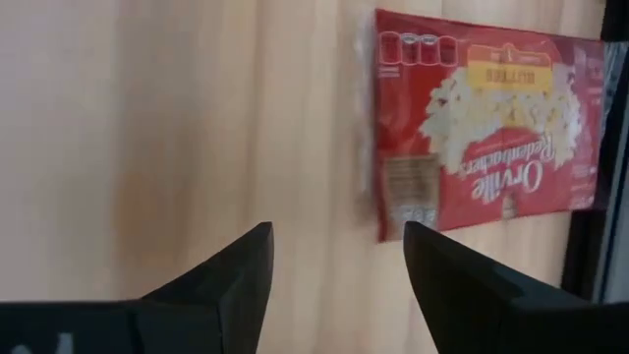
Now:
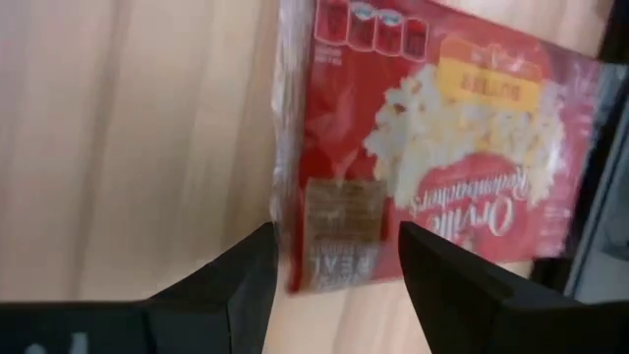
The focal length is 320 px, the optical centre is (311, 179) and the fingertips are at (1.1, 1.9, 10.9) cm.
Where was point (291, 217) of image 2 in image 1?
[375, 186]
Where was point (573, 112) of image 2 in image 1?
[584, 86]
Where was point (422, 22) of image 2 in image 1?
[451, 38]
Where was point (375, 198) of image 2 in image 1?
[432, 167]
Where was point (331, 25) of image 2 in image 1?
[389, 51]
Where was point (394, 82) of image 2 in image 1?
[436, 83]
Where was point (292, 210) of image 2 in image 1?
[375, 181]
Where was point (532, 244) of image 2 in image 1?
[564, 198]
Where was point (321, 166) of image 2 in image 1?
[392, 148]
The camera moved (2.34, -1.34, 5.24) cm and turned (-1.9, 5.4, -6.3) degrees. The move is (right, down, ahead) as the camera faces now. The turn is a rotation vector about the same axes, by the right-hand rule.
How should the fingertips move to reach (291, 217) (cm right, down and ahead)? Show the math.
In image 1: (375, 186)
Lens distortion: small
With the camera's turn undone = (375, 186) rotated by (1.9, -5.4, 6.3) degrees = (344, 181)
Disparity in x = 344 − 291 = 53 px
Pixels from centre = 344 − 311 = 33 px
Depth = (focal length × move right − pixels from centre × move ahead) / disparity = (320 × 2.34 − 33 × 5.24) / 53 = (748.8 − 172.92) / 53 = 575.88 / 53 = 10.9 cm
Right of the camera = (x − centre x) × depth / focal length = (291 − 311) × 10.9 / 320 = -0.7 cm
Down from the camera = (y − centre y) × depth / focal length = (217 − 179) × 10.9 / 320 = 1.3 cm
Offset = (right, down, depth) − fingertips = (-0.7, 1.3, 10.9) − (1.1, 1.9, 10.9) = (-1.8, -0.6, 0.0) cm
Between the fingers? yes
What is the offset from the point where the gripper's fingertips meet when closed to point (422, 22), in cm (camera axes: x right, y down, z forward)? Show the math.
In image 1: (451, 38)
Lens distortion: small
With the camera's turn undone = (451, 38) rotated by (1.9, -5.4, 6.3) degrees = (433, 45)
Disparity in y = 45 − 22 = 23 px
Pixels from centre = 45 − 179 = -134 px
Depth = (focal length × move down − pixels from centre × move ahead) / disparity = (320 × (-1.34) − (-134) × 5.24) / 23 = (-428.8 − (-702.16)) / 23 = 273.36 / 23 = 11.9 cm
Right of the camera = (x − centre x) × depth / focal length = (422 − 311) × 11.9 / 320 = 4.1 cm
Down from the camera = (y − centre y) × depth / focal length = (22 − 179) × 11.9 / 320 = -5.8 cm
Offset = (right, down, depth) − fingertips = (4.1, -5.8, 11.9) − (1.1, 1.9, 10.9) = (3.0, -7.7, 1.0) cm
Between the fingers? no
